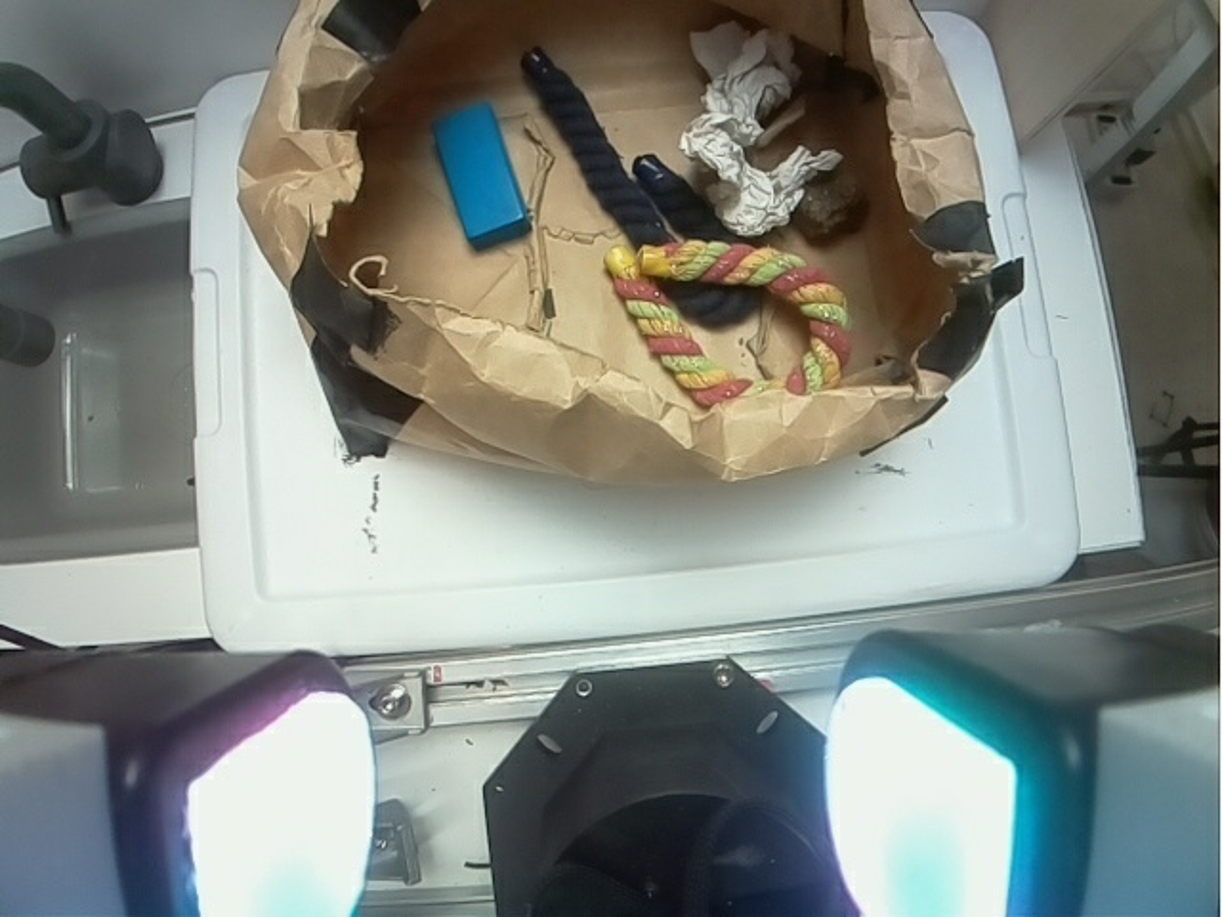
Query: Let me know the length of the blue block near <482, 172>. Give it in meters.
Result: 0.069 m
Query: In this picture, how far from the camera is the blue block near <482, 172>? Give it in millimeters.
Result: 293 mm
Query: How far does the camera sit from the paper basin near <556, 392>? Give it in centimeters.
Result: 19.5 cm
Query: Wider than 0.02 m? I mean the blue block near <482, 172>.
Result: yes
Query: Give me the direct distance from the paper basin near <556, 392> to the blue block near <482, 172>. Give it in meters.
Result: 0.156 m
